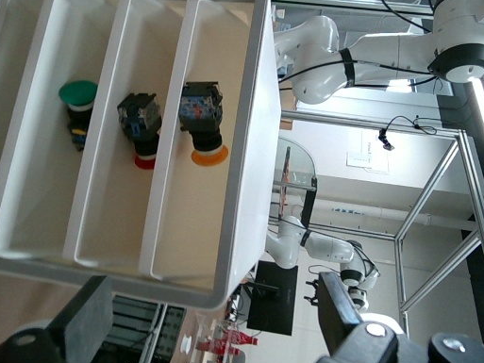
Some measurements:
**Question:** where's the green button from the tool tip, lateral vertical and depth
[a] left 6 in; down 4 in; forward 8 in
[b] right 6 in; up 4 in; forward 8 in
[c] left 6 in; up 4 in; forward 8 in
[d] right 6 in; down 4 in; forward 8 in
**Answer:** c

